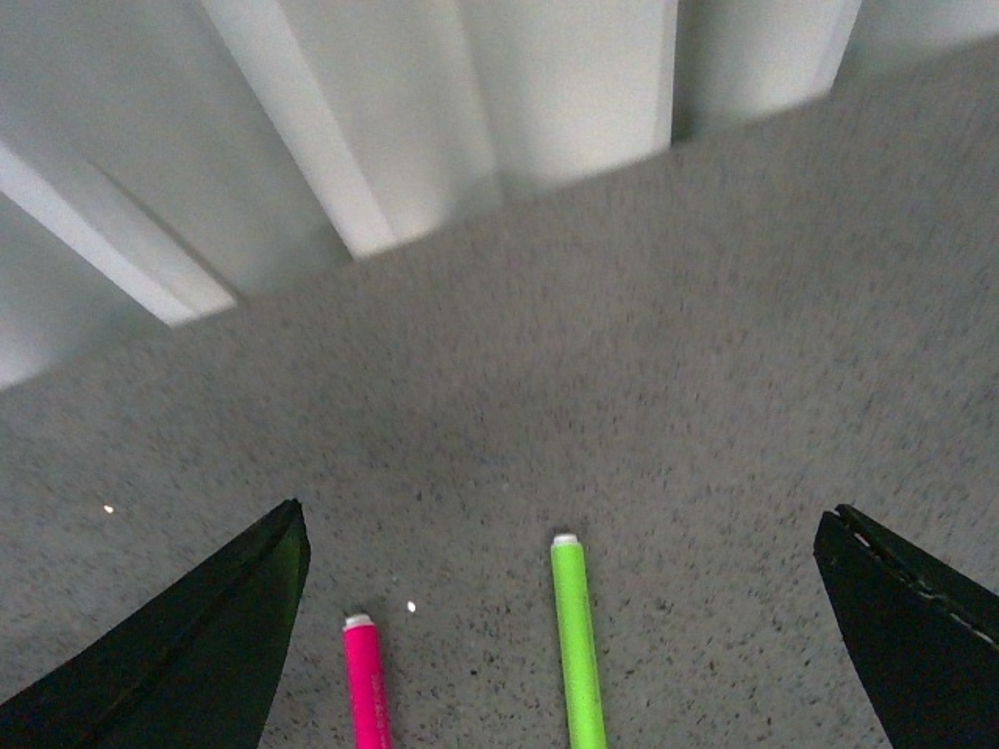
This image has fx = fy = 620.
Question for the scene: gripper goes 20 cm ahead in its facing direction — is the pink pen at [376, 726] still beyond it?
No
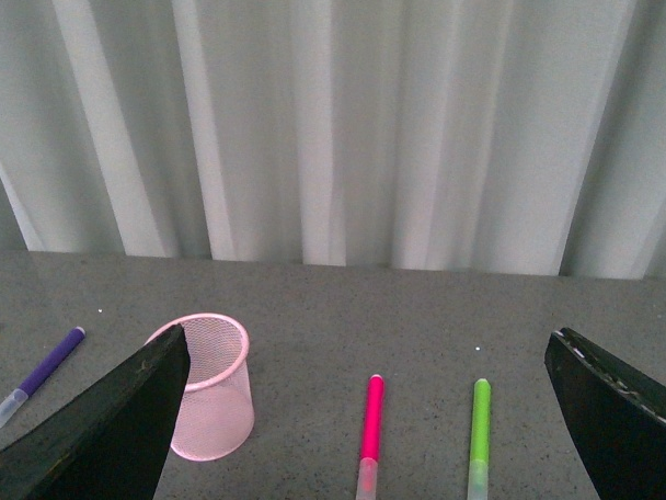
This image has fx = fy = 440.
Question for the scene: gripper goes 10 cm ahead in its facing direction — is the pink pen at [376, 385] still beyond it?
Yes
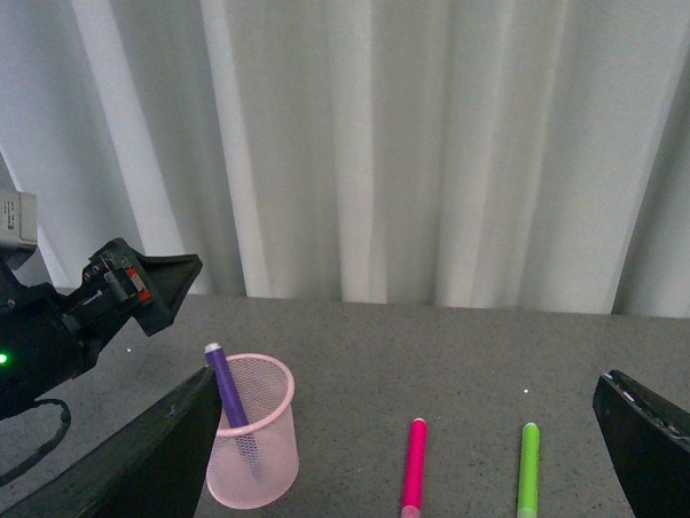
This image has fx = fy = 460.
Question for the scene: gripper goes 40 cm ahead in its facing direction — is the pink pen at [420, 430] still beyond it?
No
